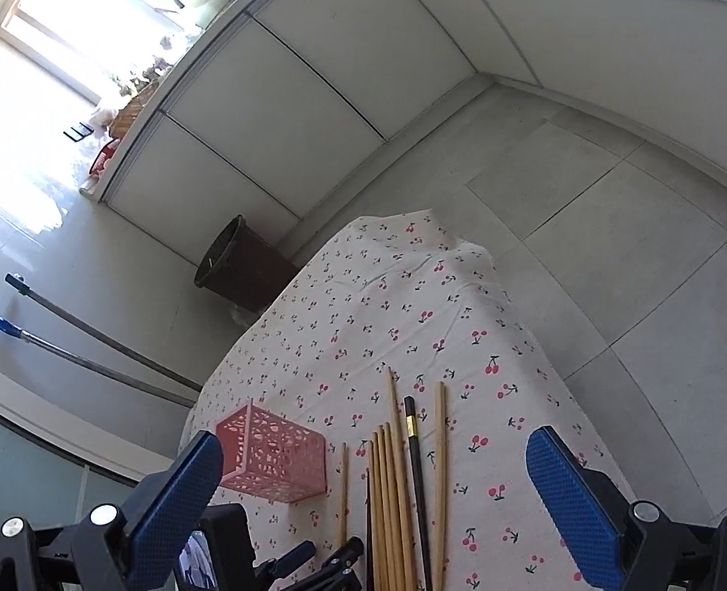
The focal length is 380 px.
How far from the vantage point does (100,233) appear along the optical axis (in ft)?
3.403

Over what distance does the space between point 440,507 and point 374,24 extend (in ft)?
4.005

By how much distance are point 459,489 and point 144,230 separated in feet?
4.475

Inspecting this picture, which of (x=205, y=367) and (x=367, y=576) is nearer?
(x=367, y=576)

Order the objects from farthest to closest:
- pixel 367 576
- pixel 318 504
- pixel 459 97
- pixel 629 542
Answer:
pixel 459 97
pixel 318 504
pixel 367 576
pixel 629 542

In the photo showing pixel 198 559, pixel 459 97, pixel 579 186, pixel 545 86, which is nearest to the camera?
pixel 198 559

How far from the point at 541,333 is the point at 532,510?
412 millimetres

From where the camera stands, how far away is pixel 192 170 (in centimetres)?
113.6

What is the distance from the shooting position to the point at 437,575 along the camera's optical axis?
0.726 ft

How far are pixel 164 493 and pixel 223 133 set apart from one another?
1.230 meters

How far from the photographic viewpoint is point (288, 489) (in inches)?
13.37

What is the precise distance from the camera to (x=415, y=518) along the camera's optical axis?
10.74 inches

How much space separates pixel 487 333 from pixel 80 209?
4.324 ft

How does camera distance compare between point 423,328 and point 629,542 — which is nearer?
point 629,542

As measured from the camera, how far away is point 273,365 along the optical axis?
0.547 m

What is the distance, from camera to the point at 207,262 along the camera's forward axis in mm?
1226

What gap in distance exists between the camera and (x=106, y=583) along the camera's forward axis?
4.0 cm

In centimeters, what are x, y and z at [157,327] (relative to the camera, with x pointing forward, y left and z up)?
(102.1, 62.3, -8.3)

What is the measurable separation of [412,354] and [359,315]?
10.7 centimetres

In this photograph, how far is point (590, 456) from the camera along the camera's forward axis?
0.218 meters

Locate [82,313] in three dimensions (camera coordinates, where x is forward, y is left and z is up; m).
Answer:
(0.819, 0.759, -0.028)

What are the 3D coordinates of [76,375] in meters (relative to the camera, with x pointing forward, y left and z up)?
(0.694, 0.683, -0.169)

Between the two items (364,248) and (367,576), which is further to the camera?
(364,248)
